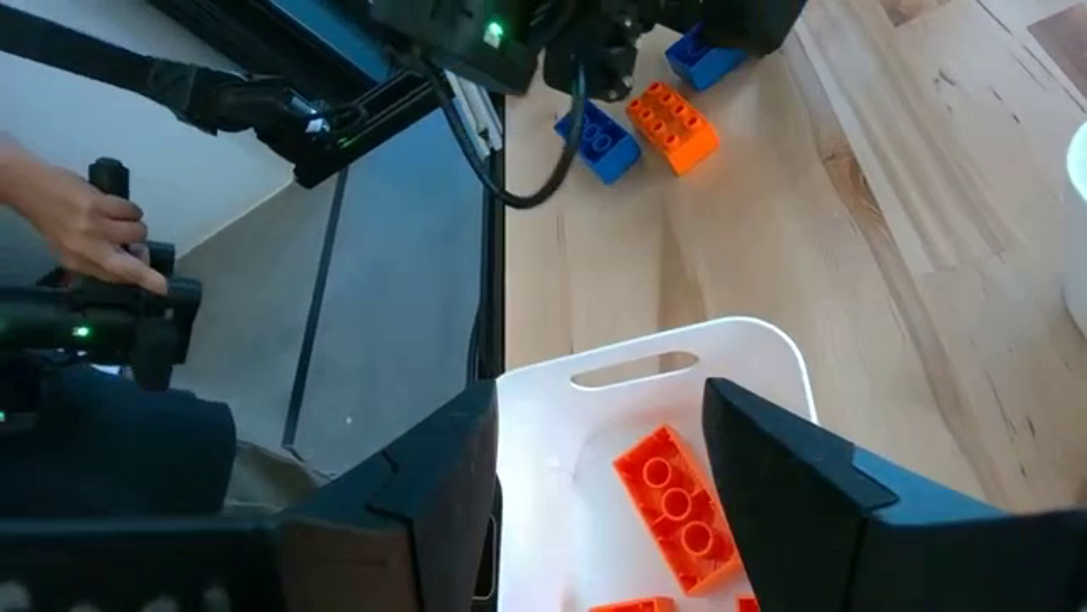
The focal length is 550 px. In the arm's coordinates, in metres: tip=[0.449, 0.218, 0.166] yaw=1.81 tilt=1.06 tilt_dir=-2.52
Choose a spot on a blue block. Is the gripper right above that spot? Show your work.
Blue block: pixel (608, 150)
Going straight down, the gripper lands at: (802, 539)
Gap right in the image ≈ -0.057 m
Gap up in the image ≈ 0.238 m
Image right, in the arm's axes = (cos(yaw), sin(yaw)) = (cos(1.81), sin(1.81)) = (-0.237, 0.972)
Image up, in the arm's axes = (-sin(yaw), cos(yaw)) = (-0.972, -0.237)
Move = gap right · image right + gap up · image up = -0.057 · (-0.237, 0.972) + 0.238 · (-0.972, -0.237) = (-0.218, -0.112) m
New position = tip + move = (0.449, 0.218) + (-0.218, -0.112) = (0.231, 0.106) m
Length of the move = √((-0.218)² + (-0.112)²) = 0.245 m
Lined up (within 0.02 m)? 0.245 ≥ 0.02, so no
